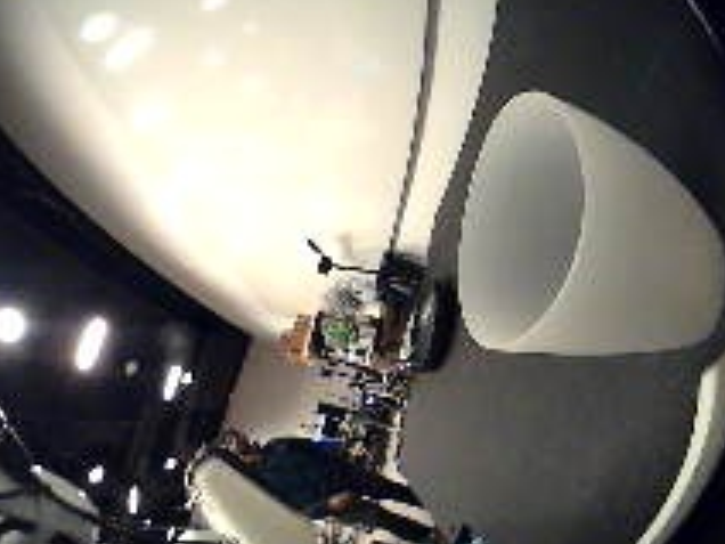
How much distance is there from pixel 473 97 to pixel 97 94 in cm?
138.2

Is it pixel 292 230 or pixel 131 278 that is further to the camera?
pixel 131 278

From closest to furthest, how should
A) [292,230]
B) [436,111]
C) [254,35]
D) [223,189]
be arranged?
[254,35] < [436,111] < [223,189] < [292,230]

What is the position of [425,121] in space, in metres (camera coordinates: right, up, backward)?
(0.203, 0.429, -0.705)

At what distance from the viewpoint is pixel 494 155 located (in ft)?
0.346

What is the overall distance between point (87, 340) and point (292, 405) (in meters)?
5.694

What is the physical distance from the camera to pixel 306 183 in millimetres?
1020

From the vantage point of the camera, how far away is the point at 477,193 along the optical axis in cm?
12.1

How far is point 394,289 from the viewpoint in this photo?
173.2cm

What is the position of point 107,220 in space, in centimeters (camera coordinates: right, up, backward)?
(-232.6, 44.9, -166.3)

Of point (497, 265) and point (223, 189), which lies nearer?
point (497, 265)

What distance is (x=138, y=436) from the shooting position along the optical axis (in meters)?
2.867

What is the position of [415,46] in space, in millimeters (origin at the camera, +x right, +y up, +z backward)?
(158, 520, -496)

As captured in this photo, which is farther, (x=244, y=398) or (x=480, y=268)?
(x=244, y=398)

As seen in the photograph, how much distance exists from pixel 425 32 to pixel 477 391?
2.430 feet

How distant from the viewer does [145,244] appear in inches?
79.37

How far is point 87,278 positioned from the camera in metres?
1.878

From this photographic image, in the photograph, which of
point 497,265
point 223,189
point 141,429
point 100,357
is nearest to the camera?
point 497,265

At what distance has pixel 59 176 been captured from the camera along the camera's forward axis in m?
1.066

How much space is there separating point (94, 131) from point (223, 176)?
0.776 m

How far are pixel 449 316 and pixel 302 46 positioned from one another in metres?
0.781

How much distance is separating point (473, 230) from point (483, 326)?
0.047 meters

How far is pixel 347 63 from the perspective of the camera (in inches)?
21.91
